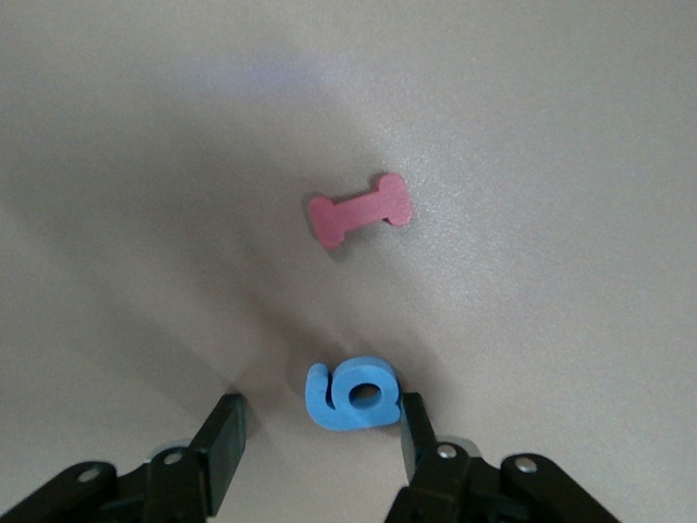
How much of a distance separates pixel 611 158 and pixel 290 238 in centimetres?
11.2

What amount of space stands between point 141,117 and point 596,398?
0.615ft

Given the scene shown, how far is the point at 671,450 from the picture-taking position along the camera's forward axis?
16.2 centimetres

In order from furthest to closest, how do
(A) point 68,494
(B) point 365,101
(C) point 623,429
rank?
(C) point 623,429 → (B) point 365,101 → (A) point 68,494

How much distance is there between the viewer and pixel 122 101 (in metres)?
0.131

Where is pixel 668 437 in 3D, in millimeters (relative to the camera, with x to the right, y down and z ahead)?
(123, 67, 161)

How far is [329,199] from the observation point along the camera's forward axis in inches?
5.24

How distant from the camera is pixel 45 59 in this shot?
128mm

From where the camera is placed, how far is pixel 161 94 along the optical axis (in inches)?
5.18

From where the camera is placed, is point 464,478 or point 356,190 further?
point 356,190

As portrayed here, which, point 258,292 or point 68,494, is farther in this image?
point 258,292

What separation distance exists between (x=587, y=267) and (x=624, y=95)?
0.192ft

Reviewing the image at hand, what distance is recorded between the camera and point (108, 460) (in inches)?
5.96

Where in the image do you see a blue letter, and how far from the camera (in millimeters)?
(352, 397), 148 millimeters

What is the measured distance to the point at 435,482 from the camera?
101 millimetres

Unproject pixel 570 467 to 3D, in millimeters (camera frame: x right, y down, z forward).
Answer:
(85, 79, 161)

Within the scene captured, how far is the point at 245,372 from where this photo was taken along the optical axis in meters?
0.148

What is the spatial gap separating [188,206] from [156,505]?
86 millimetres
